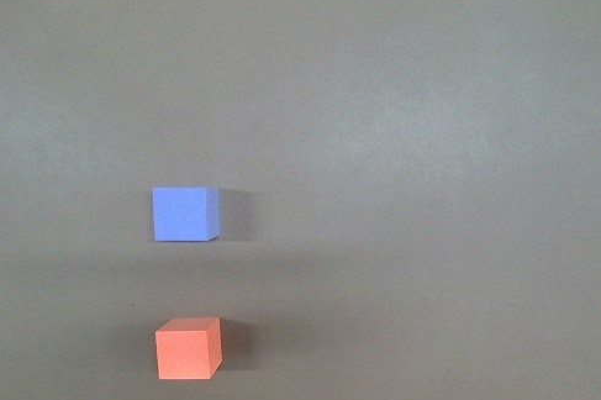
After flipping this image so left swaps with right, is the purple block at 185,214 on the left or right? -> right
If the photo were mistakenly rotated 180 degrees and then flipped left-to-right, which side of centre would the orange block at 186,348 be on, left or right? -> left
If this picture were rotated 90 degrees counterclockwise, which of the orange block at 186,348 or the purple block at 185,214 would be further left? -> the purple block
